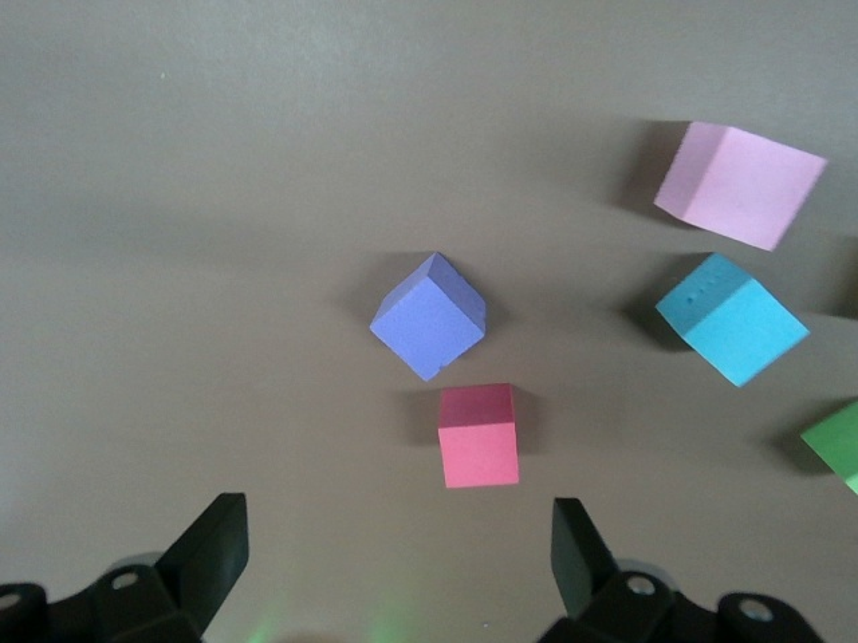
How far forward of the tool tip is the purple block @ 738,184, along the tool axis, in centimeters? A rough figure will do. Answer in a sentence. Moving straight along its axis, the tool tip reaches the level of the purple block @ 738,184 after 16 centimeters.
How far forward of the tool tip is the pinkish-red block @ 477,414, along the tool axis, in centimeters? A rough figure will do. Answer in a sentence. Moving straight along its axis, the tool tip reaches the level of the pinkish-red block @ 477,414 after 25 centimeters.
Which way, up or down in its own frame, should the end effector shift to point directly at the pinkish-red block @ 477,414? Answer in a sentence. In the gripper frame, the vertical direction toward the pinkish-red block @ 477,414 is down.
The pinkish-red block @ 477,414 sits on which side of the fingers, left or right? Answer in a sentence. The pinkish-red block @ 477,414 is positioned to the gripper's right.
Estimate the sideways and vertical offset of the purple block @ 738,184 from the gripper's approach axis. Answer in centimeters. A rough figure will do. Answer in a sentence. To center the purple block @ 738,184 on the tool axis, the gripper moves 20 centimeters right and 14 centimeters up.
